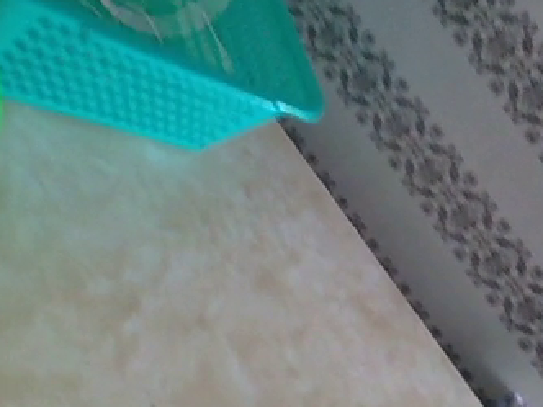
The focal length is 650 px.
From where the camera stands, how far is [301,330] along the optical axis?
0.489 metres

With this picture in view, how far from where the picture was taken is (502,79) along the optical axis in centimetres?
60.3

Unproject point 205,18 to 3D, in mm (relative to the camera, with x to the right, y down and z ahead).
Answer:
(-56, -159, 568)

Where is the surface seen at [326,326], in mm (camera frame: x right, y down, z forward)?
(45, 98, 513)

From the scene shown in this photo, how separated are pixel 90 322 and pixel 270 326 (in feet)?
0.467

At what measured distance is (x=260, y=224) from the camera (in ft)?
1.739

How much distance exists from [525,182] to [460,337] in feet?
0.620

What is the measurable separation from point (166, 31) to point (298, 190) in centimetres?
18.2

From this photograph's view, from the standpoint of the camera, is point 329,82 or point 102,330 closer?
point 102,330

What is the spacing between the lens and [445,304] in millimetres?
687

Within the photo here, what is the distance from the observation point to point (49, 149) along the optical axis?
1.387ft

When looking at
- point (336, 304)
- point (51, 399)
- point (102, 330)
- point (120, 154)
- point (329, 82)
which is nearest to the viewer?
point (51, 399)

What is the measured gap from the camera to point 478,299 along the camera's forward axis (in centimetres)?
66.7

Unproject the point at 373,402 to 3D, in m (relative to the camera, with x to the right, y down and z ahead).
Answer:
(0.081, 0.158, 0.499)

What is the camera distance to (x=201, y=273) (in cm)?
45.2

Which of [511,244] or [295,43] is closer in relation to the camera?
[295,43]

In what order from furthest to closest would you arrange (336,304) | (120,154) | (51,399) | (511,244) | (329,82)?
1. (329,82)
2. (511,244)
3. (336,304)
4. (120,154)
5. (51,399)

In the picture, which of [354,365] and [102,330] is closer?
[102,330]

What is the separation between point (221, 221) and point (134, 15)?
0.203 meters

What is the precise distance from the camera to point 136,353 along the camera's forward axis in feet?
1.241

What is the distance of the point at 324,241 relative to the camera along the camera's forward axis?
0.581m

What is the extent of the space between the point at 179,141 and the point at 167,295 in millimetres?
132

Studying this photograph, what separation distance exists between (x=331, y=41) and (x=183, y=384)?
42.1 centimetres
